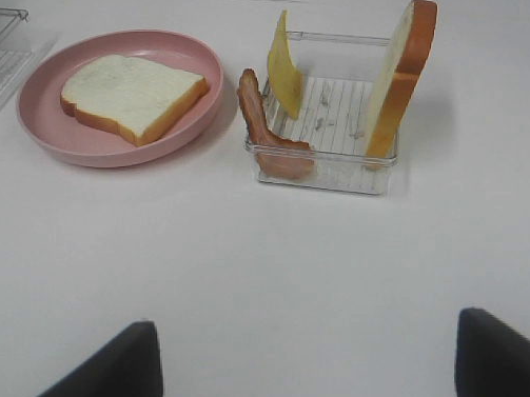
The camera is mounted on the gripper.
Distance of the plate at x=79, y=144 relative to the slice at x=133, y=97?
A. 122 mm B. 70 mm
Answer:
B. 70 mm
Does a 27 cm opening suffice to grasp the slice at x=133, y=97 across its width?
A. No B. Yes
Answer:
B. Yes
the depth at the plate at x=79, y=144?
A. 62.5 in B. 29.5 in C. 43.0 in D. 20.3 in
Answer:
D. 20.3 in
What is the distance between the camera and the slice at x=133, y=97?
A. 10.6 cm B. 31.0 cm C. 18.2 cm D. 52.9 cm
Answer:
D. 52.9 cm
